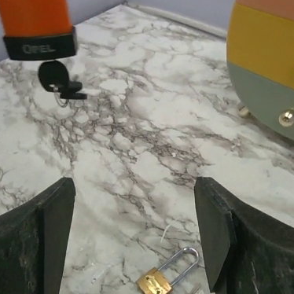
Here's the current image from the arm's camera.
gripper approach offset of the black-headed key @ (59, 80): 9.8 cm
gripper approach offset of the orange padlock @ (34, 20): 9.8 cm
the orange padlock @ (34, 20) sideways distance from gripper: left 6.2 cm
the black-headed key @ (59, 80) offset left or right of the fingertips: left 5.7 cm
